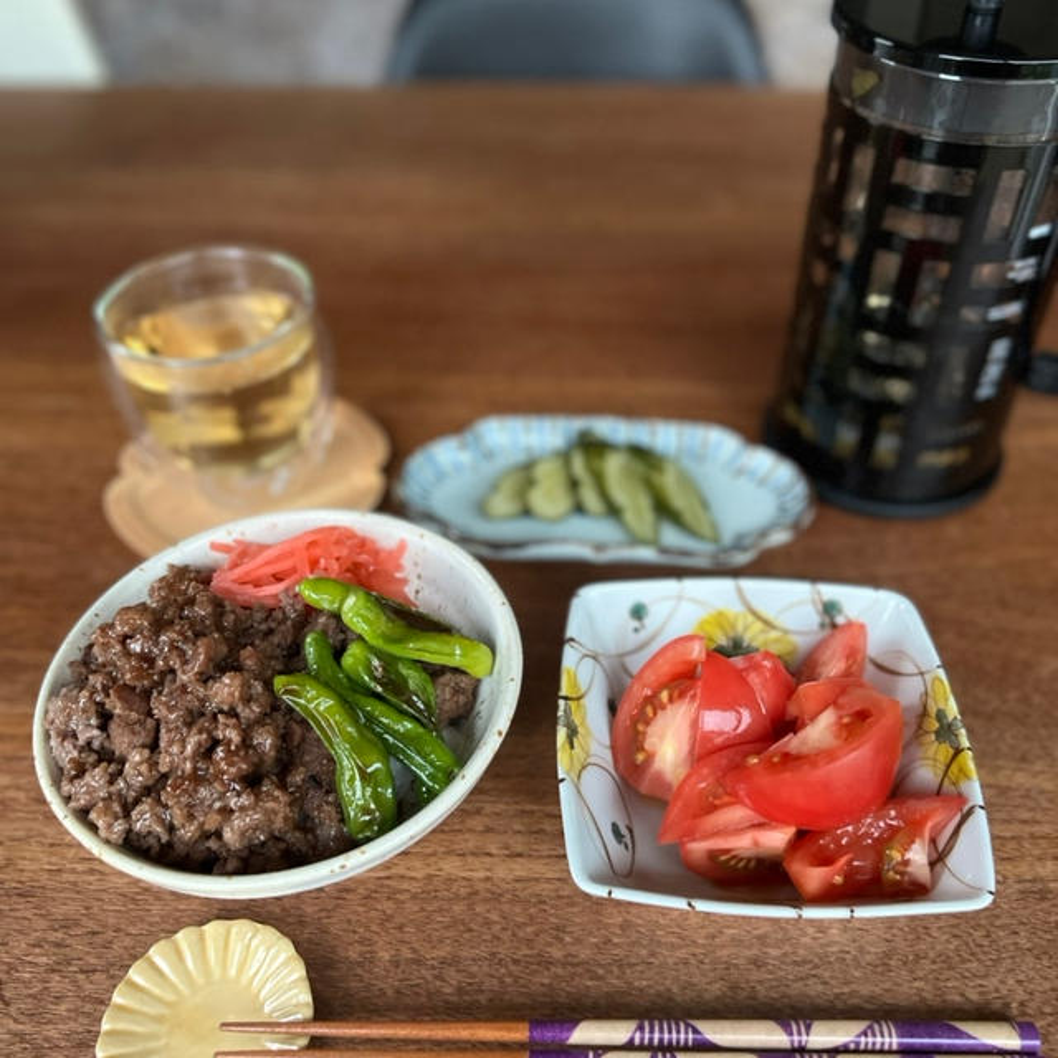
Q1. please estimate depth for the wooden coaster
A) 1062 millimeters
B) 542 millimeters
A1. B

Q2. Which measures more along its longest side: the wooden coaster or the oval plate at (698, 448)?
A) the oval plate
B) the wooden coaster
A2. A

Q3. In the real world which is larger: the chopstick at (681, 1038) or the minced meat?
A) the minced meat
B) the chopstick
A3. B

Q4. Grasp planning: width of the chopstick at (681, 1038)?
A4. 7 millimeters

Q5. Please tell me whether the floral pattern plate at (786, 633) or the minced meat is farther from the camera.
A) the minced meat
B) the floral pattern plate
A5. B

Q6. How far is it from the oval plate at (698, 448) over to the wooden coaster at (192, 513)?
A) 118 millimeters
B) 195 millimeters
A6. B

